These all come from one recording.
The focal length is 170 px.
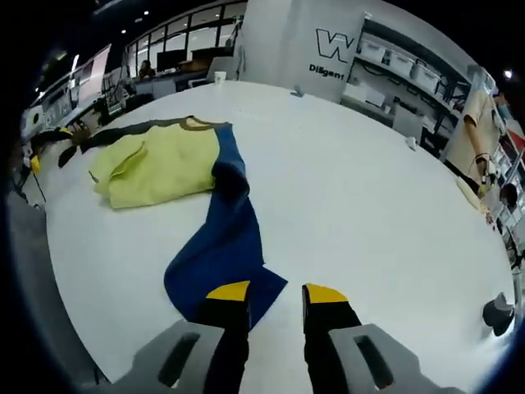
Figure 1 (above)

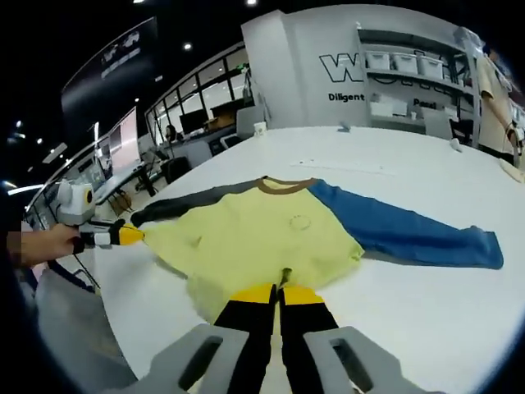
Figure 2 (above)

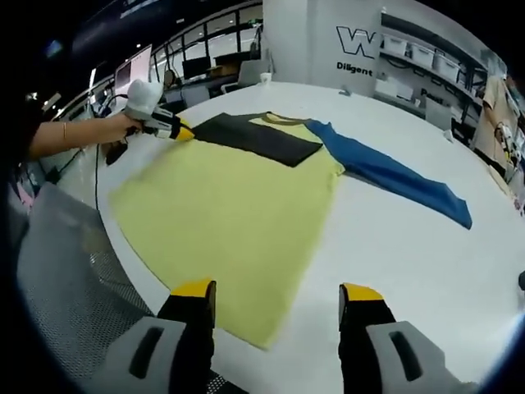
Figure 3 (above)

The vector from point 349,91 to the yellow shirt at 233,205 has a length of 89 centimeters.
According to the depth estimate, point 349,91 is 70 centimeters from the camera.
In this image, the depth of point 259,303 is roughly 14 centimeters.
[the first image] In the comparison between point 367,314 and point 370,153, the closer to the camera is point 367,314.
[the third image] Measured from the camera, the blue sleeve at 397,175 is 24 centimeters away.
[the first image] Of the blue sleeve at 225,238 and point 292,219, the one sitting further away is point 292,219.
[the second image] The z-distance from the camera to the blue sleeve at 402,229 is 20 centimeters.
